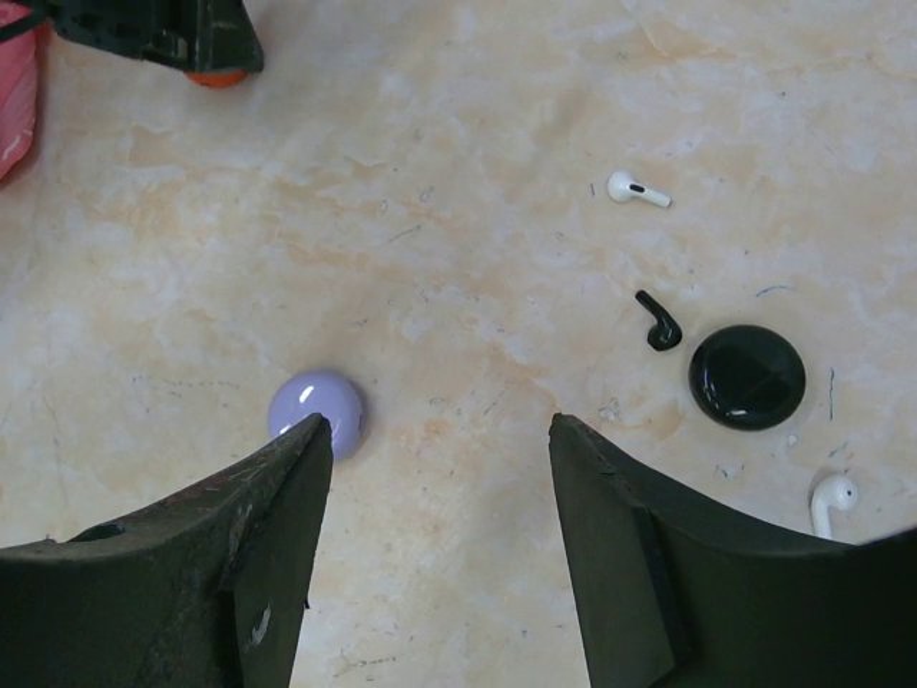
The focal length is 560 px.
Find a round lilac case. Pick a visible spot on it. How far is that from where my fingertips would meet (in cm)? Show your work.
Where the fingertips would meet: at (444, 425), depth ≈ 14.9 cm
Round lilac case: at (325, 393), depth ≈ 28.2 cm
Ahead = object depth - fingertip depth = 28.2 - 14.9 = 13.3 cm
Right of the fingertips ≈ -6.3 cm
Down from the fingertips ≈ 0.2 cm
Straight-line distance = √(ahead² + right² + down²) = √(13.3² + (-6.3)² + 0.2²) = 14.7 cm
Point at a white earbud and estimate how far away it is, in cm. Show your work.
Pixel: (836, 490)
Edge pixels: (814, 525), (848, 479)
Span in pixels = √((848 - 814)² + (525 - 479)²) = 57 px
Physical span ≈ 2.5 cm
Distance from the camera = focal length · physical span / span in pixels = 560 · 2.5 / 57 = 24.6 cm
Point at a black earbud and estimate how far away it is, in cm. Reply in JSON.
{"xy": [664, 336], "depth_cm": 27.0}
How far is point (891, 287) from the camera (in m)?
0.265
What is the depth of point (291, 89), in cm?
34.7
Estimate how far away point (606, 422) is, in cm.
27.4
